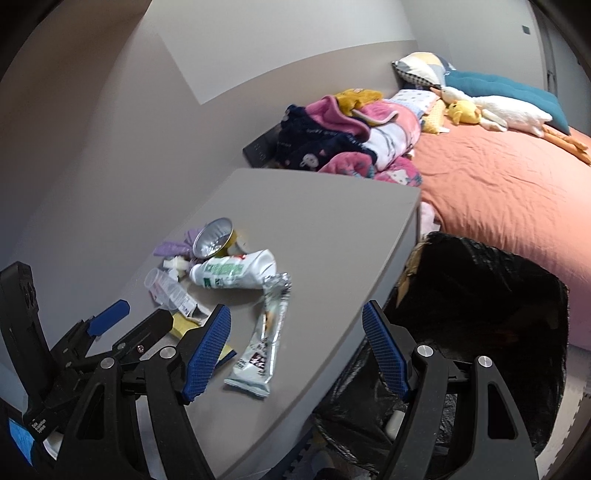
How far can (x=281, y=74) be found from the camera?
0.583 metres

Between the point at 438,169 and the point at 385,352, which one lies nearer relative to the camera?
the point at 385,352

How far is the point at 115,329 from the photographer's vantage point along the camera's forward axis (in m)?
0.352

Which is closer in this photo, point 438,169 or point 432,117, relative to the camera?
point 438,169

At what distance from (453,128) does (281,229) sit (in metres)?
1.145

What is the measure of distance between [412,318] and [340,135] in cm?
45.7

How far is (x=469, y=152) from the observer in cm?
69.8

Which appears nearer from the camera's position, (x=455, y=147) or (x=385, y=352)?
(x=385, y=352)

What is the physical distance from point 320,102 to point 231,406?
657 mm

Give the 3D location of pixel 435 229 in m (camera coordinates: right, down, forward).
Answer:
(0.433, -0.058, 0.610)

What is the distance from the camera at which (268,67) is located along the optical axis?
54.0 cm

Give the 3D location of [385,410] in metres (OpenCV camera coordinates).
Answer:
(0.176, 0.322, 0.340)

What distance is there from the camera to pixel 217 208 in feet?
1.613

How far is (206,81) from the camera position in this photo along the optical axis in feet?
1.429

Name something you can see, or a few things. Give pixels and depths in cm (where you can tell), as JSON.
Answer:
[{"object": "orange bed", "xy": [510, 185]}, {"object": "crushed white-and-green bottle", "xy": [233, 273], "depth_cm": 26.8}, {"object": "silver wrapper", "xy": [264, 343], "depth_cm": 22.5}, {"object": "black-lined trash bin", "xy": [477, 303], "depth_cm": 33.9}, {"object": "grey table", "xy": [332, 236], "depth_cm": 30.4}]

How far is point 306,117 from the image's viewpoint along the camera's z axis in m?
0.531

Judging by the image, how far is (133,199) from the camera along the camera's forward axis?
1.367ft

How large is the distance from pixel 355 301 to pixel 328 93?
876mm
